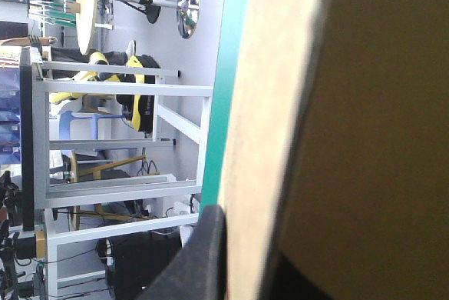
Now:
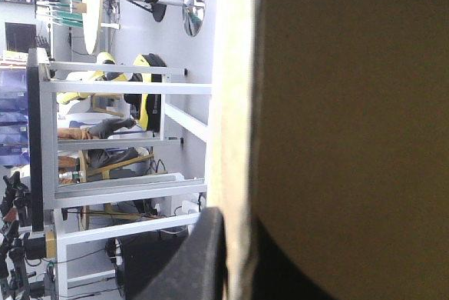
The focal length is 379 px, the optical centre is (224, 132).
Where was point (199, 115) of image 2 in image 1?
[192, 116]
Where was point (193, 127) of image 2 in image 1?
[186, 128]
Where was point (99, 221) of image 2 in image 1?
[90, 222]
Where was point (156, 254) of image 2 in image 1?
[147, 254]
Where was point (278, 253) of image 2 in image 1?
on the gripper
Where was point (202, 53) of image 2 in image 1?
[195, 55]
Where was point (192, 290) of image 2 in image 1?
on the gripper
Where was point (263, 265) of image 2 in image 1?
on the gripper
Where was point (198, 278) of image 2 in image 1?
on the gripper
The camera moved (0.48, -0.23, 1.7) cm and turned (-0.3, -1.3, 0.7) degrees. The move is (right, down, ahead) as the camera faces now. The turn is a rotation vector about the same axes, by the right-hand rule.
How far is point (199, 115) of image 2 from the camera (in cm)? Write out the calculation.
Match in image 1: (192, 116)
Lens distortion: small
Without the rotation = (192, 116) rotated by (0.3, 1.3, -0.7) degrees = (200, 114)
Parallax in x = 200 − 199 = 1 px, too small to triangulate
Depth ≈ 253.8 cm
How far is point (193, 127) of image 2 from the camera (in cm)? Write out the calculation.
Match in image 1: (186, 128)
Lens distortion: small
Without the rotation = (186, 128) rotated by (0.3, 1.3, -0.7) degrees = (195, 126)
Parallax in x = 195 − 193 = 2 px, too small to triangulate
Depth ≈ 249.6 cm
